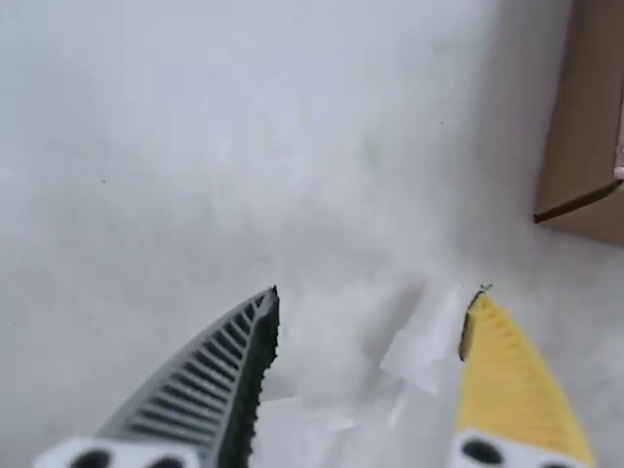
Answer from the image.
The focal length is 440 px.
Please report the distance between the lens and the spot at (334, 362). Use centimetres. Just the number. 17.9
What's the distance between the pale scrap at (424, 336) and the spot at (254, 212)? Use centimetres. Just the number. 9.0
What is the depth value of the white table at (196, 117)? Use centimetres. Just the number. 20.7
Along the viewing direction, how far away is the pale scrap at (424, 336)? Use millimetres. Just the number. 182
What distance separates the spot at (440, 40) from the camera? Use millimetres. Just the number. 210
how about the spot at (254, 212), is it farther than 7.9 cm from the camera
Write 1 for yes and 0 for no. 1
